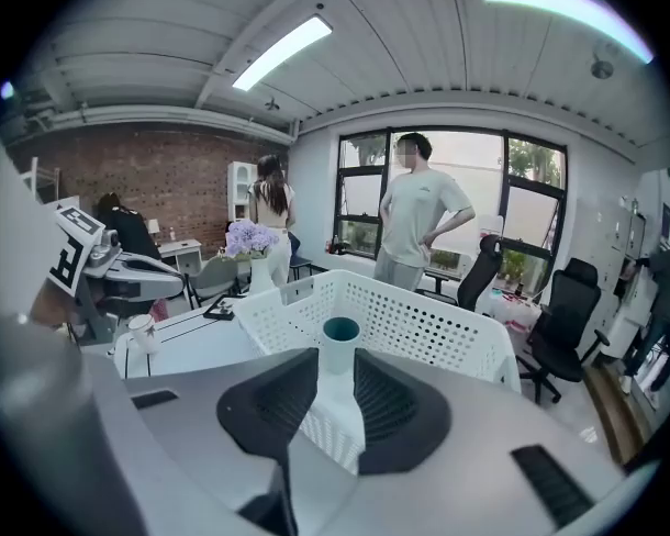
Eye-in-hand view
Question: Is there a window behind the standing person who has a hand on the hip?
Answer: Yes, there is.

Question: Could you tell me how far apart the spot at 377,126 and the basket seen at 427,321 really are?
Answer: 3.04 meters

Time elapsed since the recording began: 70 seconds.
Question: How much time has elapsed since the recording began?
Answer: The elapsed time is 70 seconds.

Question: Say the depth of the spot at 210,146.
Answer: 1.93 meters

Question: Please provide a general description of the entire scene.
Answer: The photo shows a bright indoor workspace with a brick wall, large windows, desks and office chairs, viewed through a wide-angle lens. A gripper in the foreground faces a cup and a white perforated basket, with a vase of purple flowers nearby. Several people are present in the background.

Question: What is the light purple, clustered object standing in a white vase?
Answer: A bunch of flowers.

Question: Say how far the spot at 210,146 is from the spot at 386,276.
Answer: 3.18 meters

